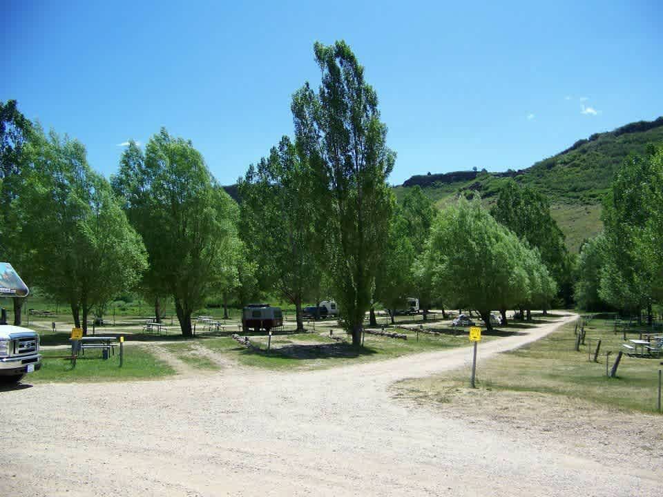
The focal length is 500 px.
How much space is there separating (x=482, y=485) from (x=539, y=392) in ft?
25.9

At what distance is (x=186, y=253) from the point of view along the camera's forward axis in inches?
1235

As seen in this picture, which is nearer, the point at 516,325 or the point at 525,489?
the point at 525,489

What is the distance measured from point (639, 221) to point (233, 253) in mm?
35070

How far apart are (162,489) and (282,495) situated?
1430mm

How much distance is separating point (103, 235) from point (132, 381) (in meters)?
13.9

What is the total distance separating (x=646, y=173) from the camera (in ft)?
142

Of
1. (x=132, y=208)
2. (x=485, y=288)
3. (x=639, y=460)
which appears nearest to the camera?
(x=639, y=460)

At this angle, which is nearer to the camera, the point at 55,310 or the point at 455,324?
the point at 455,324

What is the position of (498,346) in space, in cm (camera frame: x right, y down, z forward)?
(984, 574, 2967)

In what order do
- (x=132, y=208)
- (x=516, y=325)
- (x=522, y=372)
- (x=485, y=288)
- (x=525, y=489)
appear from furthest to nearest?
(x=516, y=325)
(x=485, y=288)
(x=132, y=208)
(x=522, y=372)
(x=525, y=489)

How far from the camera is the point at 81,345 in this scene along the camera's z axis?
62.0 ft

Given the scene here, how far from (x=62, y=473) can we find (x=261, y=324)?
1204 inches

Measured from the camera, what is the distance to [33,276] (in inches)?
1049

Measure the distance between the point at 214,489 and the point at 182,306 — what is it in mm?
27673

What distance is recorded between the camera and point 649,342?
27438 millimetres

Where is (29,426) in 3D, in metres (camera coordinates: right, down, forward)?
(-5.26, 3.09, 8.78)

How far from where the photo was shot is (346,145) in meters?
26.6

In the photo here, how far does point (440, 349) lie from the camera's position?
27.1m

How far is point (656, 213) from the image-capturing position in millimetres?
27531

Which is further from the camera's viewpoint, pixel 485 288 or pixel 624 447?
pixel 485 288

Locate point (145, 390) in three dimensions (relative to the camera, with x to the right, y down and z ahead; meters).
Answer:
(-4.80, 3.66, 13.02)

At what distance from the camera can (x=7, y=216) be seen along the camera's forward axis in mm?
28359
